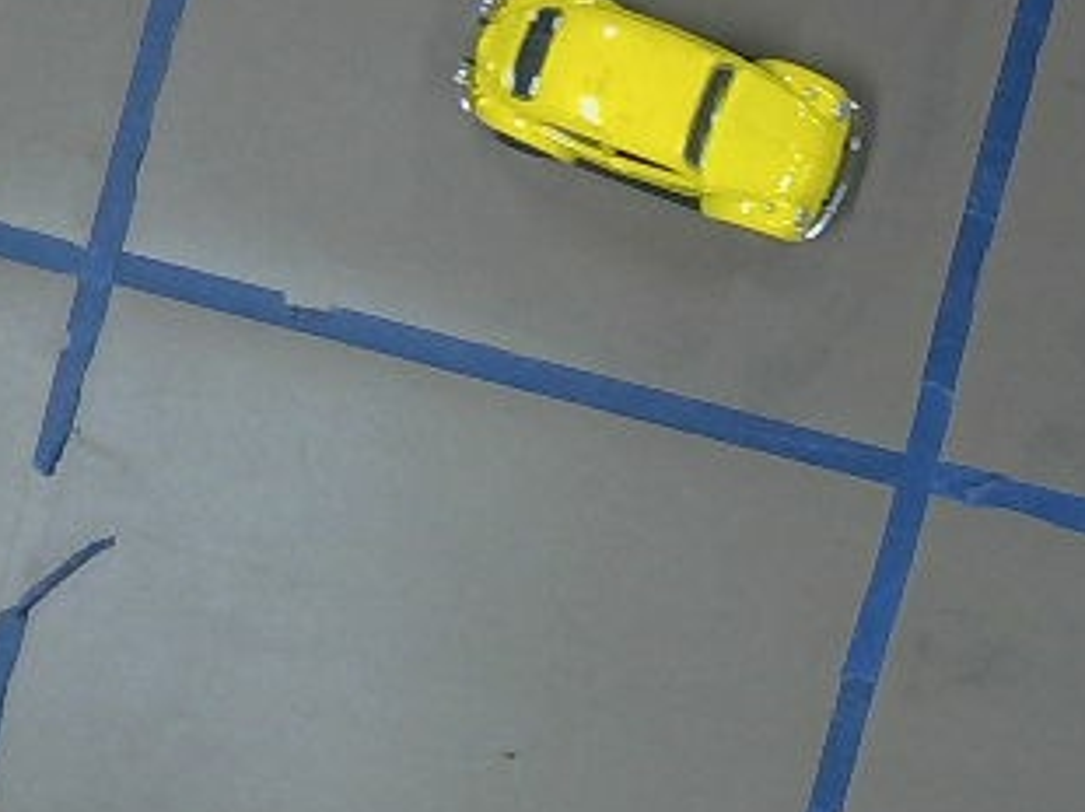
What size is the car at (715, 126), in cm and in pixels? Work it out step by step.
True size ≈ 11.4 cm
Endpoints: (476, 40), (854, 177)
Apparent size = √((854 - 476)² + (177 - 40)²) = 402 px
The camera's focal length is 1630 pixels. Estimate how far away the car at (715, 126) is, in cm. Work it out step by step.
Distance from the camera = focal length · true size / apparent size = 1630 · 11.4 / 402 = 46.2 cm
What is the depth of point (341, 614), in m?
0.480
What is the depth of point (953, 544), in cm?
47.7
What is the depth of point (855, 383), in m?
0.477
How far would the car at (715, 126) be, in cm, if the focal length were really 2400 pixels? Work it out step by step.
Distance from the camera = focal length · true size / apparent size = 2400 · 11.4 / 402 = 68.1 cm
